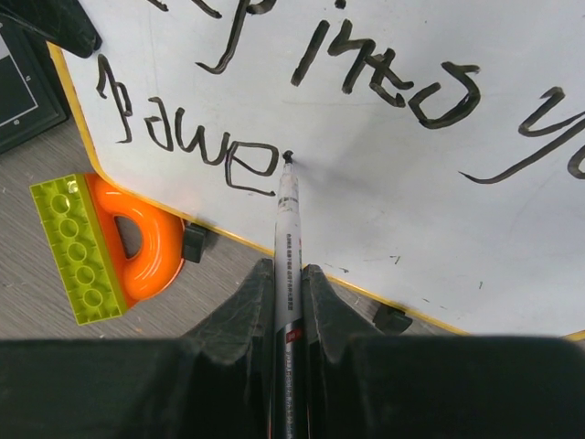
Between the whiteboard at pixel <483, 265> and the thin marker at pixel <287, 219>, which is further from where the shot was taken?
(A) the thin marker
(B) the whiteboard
B

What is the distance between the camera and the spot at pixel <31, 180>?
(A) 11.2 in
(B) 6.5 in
A

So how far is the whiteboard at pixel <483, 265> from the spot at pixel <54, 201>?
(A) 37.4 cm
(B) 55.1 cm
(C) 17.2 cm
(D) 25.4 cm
D

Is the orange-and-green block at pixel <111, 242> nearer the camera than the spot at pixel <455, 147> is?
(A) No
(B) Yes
A

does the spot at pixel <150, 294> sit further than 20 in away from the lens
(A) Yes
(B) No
B

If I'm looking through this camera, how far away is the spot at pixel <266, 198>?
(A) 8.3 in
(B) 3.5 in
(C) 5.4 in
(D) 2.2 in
A

